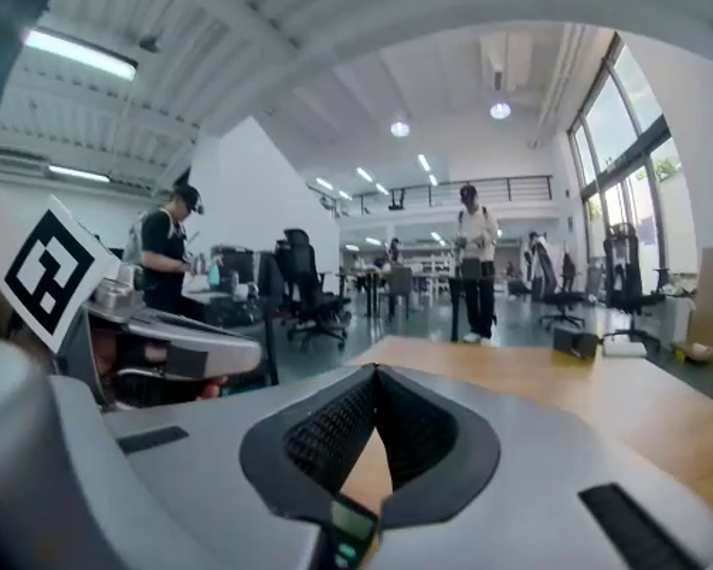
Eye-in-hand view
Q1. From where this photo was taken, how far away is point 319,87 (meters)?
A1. about 4.068 m

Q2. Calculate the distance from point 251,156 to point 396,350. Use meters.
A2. about 3.520 m

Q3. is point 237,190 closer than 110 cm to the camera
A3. nope

